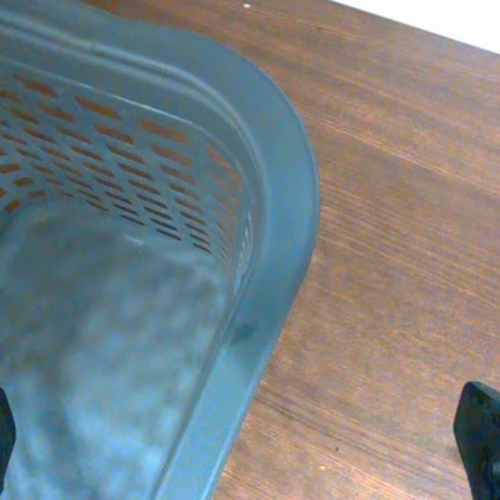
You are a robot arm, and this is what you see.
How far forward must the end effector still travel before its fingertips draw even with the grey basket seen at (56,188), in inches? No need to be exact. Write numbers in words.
thirteen inches
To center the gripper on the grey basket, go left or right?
left
